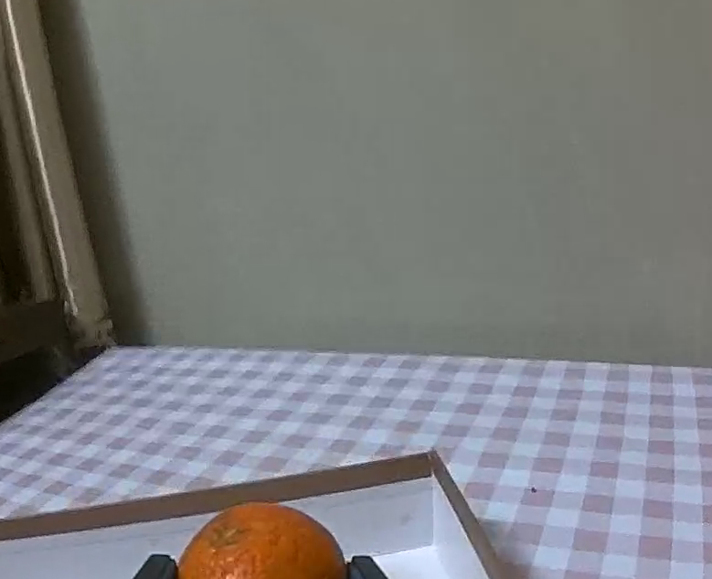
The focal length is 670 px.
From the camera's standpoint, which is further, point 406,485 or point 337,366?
point 337,366

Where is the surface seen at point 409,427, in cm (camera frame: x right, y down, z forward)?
(3.2, 8.0, 39.3)

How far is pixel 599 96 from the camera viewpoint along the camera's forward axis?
0.44 meters

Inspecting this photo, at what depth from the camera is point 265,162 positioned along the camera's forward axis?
56.0 centimetres

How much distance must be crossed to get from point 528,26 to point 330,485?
0.35 meters

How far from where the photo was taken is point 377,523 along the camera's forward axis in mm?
267

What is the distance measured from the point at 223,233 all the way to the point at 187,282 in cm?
6.7

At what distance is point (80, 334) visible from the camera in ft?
2.07

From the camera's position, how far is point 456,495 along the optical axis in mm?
237

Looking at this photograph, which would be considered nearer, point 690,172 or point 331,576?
point 331,576

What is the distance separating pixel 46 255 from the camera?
625mm

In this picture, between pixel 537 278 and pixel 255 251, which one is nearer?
pixel 537 278

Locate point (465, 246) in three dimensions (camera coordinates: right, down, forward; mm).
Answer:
(82, -33, 509)

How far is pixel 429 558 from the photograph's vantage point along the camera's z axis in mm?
265

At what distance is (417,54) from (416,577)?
36.8cm

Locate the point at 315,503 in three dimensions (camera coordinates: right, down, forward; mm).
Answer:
(-15, 85, 263)

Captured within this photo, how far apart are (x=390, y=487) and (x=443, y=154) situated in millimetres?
297

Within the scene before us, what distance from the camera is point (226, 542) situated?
0.12m

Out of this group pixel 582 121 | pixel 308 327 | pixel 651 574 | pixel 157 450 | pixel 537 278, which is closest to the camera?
pixel 651 574

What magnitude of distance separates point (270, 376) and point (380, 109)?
21.8 cm

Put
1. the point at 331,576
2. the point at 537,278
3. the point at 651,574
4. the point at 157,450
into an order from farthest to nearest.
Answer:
the point at 537,278 → the point at 157,450 → the point at 651,574 → the point at 331,576

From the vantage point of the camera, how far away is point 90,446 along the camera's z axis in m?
0.42

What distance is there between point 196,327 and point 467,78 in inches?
13.43
